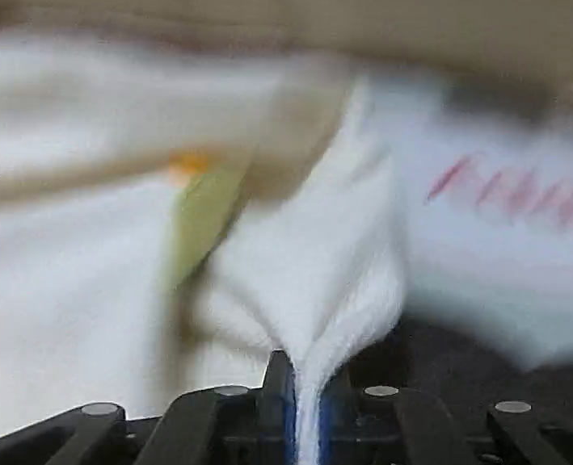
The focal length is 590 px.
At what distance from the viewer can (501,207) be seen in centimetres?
27.9

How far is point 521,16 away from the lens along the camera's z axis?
1.043ft

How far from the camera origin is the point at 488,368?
0.22 m

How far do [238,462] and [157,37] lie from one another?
35.4 cm

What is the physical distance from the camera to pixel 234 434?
0.303 ft

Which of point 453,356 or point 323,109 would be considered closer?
point 453,356

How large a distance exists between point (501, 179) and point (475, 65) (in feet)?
0.33

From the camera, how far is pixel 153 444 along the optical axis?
0.255 ft

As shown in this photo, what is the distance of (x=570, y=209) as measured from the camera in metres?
0.28

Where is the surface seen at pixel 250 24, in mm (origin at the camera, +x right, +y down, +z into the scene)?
(-25, -140, 389)

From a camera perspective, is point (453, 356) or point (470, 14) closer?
point (453, 356)

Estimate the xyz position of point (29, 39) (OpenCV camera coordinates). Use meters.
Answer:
(-0.194, -0.144, 0.407)

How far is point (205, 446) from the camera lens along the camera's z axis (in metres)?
0.08

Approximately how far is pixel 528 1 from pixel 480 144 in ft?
0.30

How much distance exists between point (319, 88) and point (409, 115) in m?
0.05

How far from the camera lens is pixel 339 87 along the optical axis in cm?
34.1

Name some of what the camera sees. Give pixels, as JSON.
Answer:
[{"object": "cream ribbed garment", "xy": [29, 236]}]
